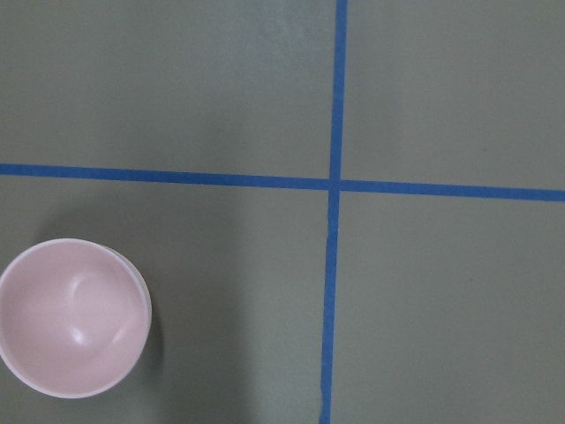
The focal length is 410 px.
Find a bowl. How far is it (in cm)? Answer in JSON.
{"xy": [75, 302], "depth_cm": 36.2}
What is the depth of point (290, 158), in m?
0.37
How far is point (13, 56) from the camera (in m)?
0.36
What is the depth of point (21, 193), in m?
0.37
